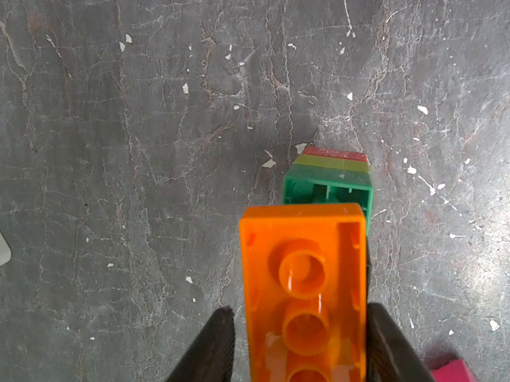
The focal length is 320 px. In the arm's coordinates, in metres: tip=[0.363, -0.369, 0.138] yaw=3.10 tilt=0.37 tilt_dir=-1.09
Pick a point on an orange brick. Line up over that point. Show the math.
Orange brick: pixel (306, 320)
Going straight down, the gripper lands at: (297, 328)
Offset right in the image: about 0.004 m
Offset up in the image: about 0.007 m
Image right, in the arm's axes = (cos(yaw), sin(yaw)) = (cos(3.10), sin(3.10)) = (-0.999, 0.042)
Image up, in the arm's axes = (-sin(yaw), cos(yaw)) = (-0.042, -0.999)
Move = offset right * image right + offset up * image up = 0.004 * (-0.999, 0.042) + 0.007 * (-0.042, -0.999) = (-0.004, -0.007) m
Target = tip + move = (0.363, -0.369) + (-0.004, -0.007) = (0.359, -0.376) m
Length of the move = sqrt((-0.004)^2 + (-0.007)^2) = 0.008 m
Lined up before moving (within 0.02 m)? 0.008 < 0.02, so yes
